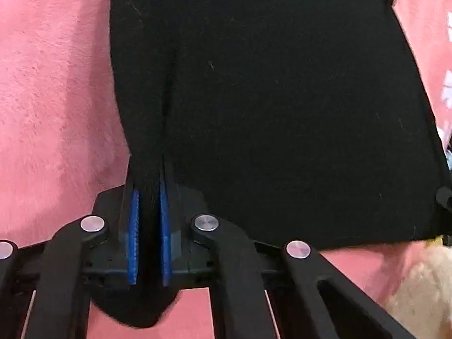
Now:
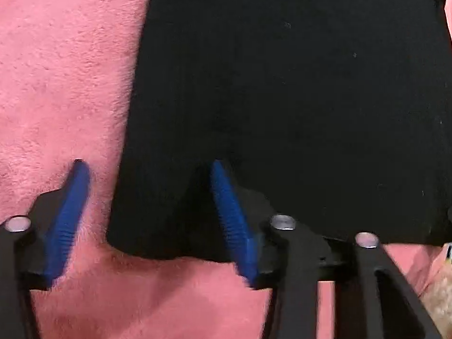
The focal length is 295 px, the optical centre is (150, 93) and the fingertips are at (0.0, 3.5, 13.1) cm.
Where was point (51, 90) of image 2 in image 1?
[0, 153]
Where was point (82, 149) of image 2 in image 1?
[31, 198]
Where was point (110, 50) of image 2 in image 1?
[42, 114]
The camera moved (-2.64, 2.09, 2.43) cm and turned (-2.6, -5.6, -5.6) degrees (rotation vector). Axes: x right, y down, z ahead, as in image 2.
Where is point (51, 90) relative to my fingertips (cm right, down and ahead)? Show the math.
Same point in image 1: (0, 153)
Lens distortion: too large to triangulate
Depth ~ 13.8 cm
Right of the camera ~ -4.8 cm
Down from the camera ~ -0.1 cm
Offset = (right, down, depth) - fingertips = (-4.8, -0.1, 13.8) - (0.0, 3.5, 13.1) = (-4.8, -3.6, 0.7) cm
If I closed now, would that point be between the fingertips? no
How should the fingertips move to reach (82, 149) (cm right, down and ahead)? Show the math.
Same point in image 1: (31, 198)
Lens distortion: too large to triangulate
Depth ~ 13.6 cm
Right of the camera = (x - centre x) * depth / focal length = (82 - 150) * 13.6 / 295 = -3.1 cm
Down from the camera = (y - centre y) * depth / focal length = (149 - 93) * 13.6 / 295 = 2.6 cm
Offset = (right, down, depth) - fingertips = (-3.1, 2.6, 13.6) - (0.0, 3.5, 13.1) = (-3.1, -0.9, 0.5) cm
If I closed now, would that point be between the fingertips? maybe
